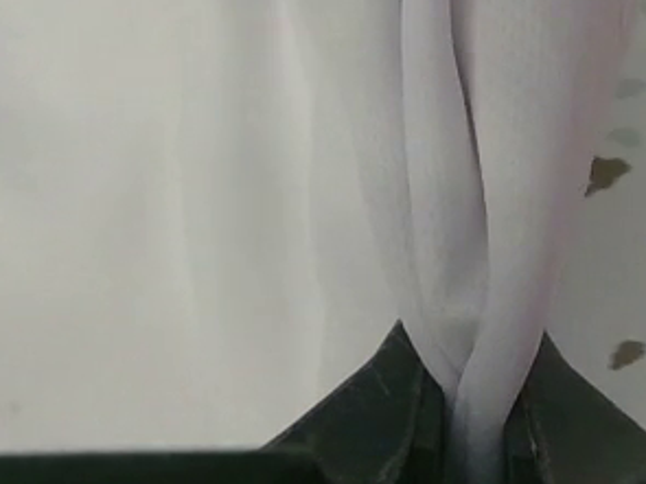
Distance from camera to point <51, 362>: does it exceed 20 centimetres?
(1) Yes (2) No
1
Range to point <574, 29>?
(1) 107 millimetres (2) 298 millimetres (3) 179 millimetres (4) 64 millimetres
1
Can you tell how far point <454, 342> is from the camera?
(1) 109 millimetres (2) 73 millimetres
1
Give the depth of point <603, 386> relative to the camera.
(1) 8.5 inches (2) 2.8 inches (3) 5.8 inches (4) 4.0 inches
1
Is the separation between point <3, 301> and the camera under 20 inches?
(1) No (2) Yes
2
